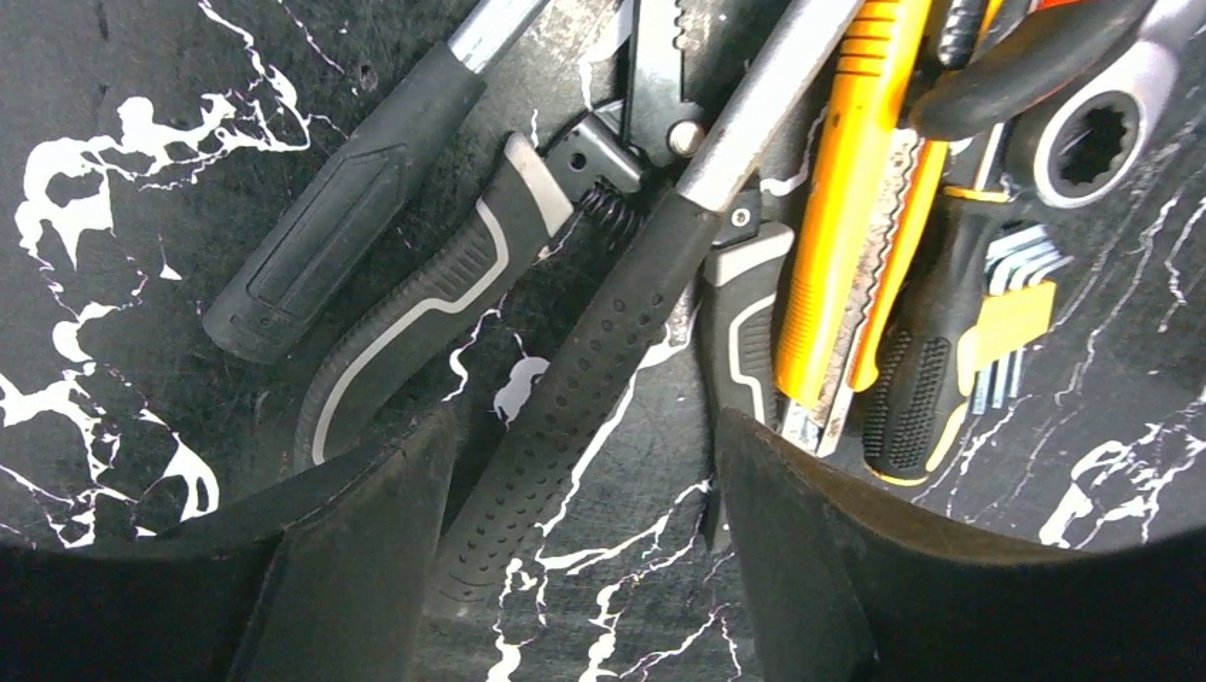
Can u tell how long the handle seen at (295, 270) is
Tell me briefly. It comes to about 78 mm.
the depth at the handle seen at (295, 270)? Tell me briefly. I'd estimate 128 mm.
